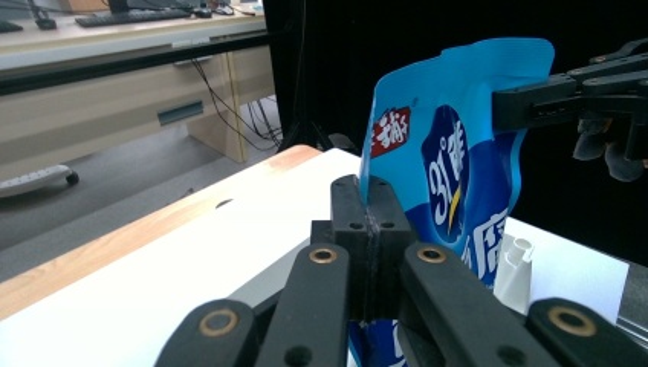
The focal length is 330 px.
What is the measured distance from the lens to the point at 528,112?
18.0 centimetres

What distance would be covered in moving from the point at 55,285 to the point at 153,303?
0.496ft

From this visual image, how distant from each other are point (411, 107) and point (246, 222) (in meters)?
0.40

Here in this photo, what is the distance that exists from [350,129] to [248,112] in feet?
2.01

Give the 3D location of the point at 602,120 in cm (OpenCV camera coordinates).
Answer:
(16.2, -3.7, 19.2)

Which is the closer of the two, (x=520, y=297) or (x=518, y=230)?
(x=520, y=297)

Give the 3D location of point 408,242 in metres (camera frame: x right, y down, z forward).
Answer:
(0.020, 0.014, 0.081)

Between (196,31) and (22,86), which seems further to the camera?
(196,31)

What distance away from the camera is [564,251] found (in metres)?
0.43

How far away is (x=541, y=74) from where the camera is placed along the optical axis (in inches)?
6.90

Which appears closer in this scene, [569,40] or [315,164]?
[315,164]

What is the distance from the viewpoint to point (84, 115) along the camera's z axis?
1.23m

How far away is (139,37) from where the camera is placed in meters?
1.22

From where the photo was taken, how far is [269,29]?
1.33m

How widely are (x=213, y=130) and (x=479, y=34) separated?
1.42 m

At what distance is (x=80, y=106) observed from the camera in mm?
1206

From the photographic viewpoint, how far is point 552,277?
39.8 cm
